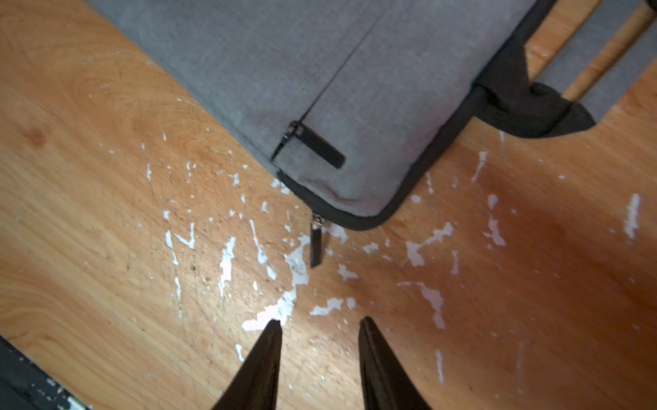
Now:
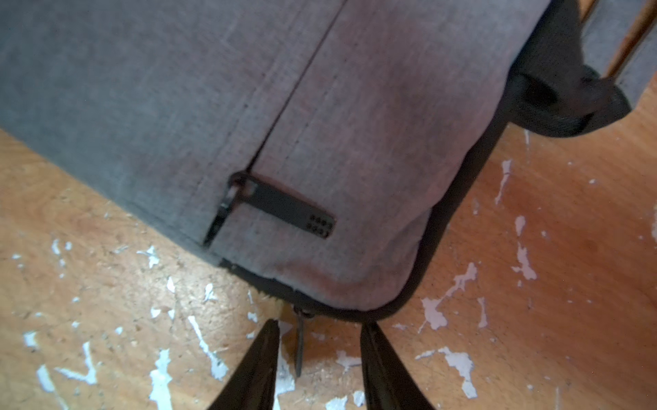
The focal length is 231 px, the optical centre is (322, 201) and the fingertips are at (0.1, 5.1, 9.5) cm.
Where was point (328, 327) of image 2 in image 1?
[335, 246]
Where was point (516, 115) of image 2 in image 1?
[489, 118]
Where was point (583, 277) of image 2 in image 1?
[550, 254]
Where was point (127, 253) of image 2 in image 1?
[223, 175]
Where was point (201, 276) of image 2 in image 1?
[261, 196]
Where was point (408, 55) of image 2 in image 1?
[396, 68]
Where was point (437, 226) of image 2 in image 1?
[412, 176]
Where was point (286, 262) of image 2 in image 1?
[313, 179]
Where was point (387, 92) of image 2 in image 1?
[382, 87]
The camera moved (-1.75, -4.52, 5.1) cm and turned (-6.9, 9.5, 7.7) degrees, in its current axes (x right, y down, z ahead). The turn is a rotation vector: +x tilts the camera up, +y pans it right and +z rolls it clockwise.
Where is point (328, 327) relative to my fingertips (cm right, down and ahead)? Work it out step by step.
Same point in image 1: (335, 246)
Lens distortion: small
Without the rotation = (335, 246) rotated by (6.9, -9.5, -7.7) degrees = (301, 218)
Shift in y = 218 - 327 = -109 px
Pixels from centre = 218 - 201 = 17 px
Depth = (focal length * move down - pixels from centre * move ahead) / shift = (231 * (-4.52) - 17 * 5.1) / (-109) = (-1044.12 - 86.7) / (-109) = -1130.82 / (-109) = 10.4 cm
Right of the camera ≈ 0.3 cm
Down from the camera ≈ 5.3 cm
From the fingertips = (right, down, depth) - fingertips = (0.3, 5.3, 10.4) - (0.1, 5.1, 9.5) = (0.2, 0.2, 0.9) cm
Between the fingers? maybe
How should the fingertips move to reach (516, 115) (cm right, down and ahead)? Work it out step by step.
Same point in image 1: (489, 118)
Lens distortion: small
Without the rotation = (489, 118) rotated by (6.9, -9.5, -7.7) degrees = (430, 76)
Shift in x = 430 - 516 = -86 px
Pixels from centre = 430 - 322 = 108 px
Depth = (focal length * move right - pixels from centre * move ahead) / shift = (231 * (-1.75) - 108 * 5.1) / (-86) = (-404.25 - 550.8) / (-86) = -955.05 / (-86) = 11.1 cm
Right of the camera ≈ 9.4 cm
Down from the camera ≈ -3.8 cm
From the fingertips = (right, down, depth) - fingertips = (9.4, -3.8, 11.1) - (0.1, 5.1, 9.5) = (9.3, -8.9, 1.6) cm
Between the fingers? no
